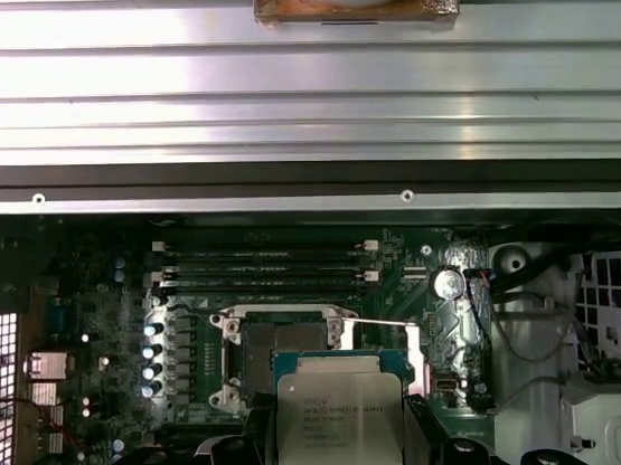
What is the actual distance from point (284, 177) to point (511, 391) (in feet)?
0.83

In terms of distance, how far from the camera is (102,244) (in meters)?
0.32

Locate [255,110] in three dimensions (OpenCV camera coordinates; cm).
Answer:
(-4.2, -9.4, 34.2)

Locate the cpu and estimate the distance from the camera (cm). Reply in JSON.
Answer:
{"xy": [338, 435], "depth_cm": 14.5}

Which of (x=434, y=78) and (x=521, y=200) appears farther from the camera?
(x=434, y=78)

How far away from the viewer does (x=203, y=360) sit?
11.97 inches

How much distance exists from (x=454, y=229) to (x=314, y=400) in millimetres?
201

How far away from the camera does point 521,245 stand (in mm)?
325

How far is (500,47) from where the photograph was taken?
1.118 ft

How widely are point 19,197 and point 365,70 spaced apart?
259 mm

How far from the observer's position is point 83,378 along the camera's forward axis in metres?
0.30

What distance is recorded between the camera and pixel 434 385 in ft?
0.98

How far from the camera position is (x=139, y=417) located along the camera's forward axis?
0.30 m

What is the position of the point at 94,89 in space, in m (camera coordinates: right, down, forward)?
(-0.169, -0.112, 0.346)

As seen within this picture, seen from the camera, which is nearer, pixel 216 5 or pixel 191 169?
pixel 191 169

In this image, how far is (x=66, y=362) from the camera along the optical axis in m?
0.28

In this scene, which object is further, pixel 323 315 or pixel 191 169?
pixel 323 315

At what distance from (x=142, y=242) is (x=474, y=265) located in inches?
9.23
